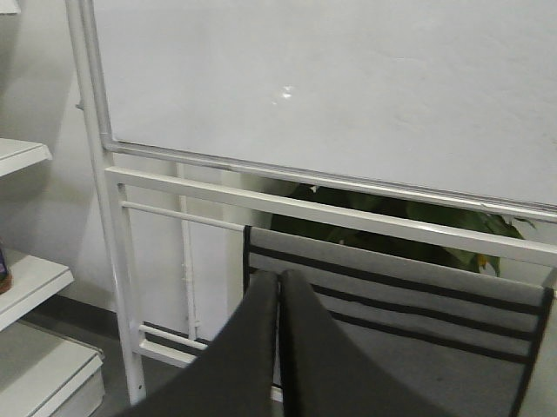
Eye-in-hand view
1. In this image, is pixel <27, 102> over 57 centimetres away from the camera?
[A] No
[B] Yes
[B] Yes
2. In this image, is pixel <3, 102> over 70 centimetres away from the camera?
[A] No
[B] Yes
[B] Yes
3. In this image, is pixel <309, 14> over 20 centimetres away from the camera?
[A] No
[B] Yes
[B] Yes
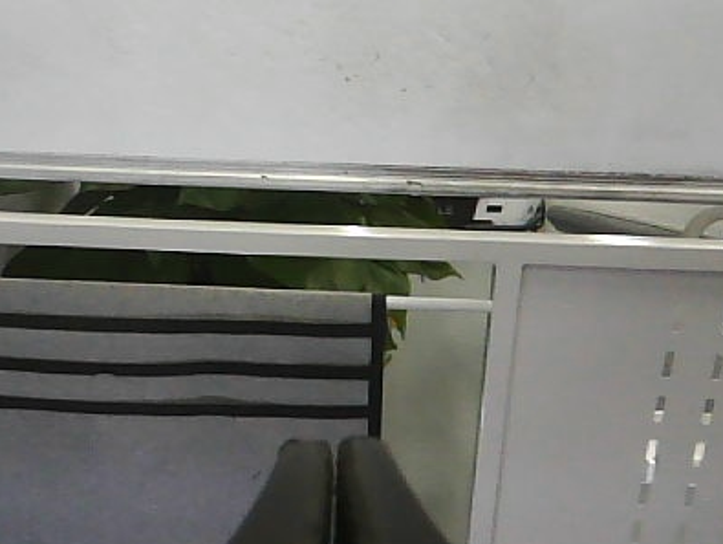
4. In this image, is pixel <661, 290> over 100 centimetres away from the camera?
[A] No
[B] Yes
[A] No
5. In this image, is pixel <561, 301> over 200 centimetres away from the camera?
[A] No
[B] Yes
[A] No
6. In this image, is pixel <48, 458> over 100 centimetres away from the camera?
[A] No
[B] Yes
[A] No
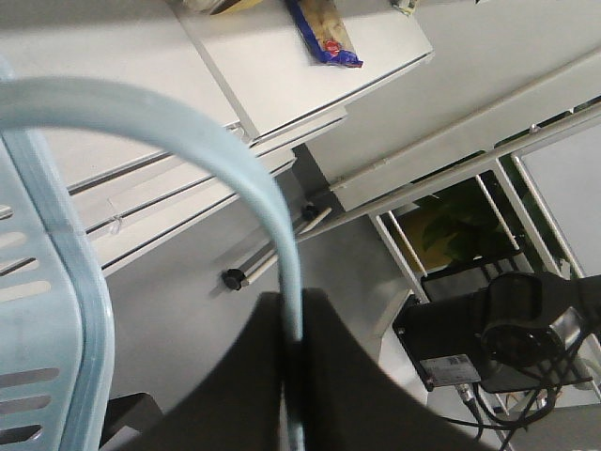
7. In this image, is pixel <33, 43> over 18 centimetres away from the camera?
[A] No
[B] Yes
[B] Yes
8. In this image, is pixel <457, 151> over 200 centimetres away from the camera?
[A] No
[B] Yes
[A] No
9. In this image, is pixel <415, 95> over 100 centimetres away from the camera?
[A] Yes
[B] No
[A] Yes
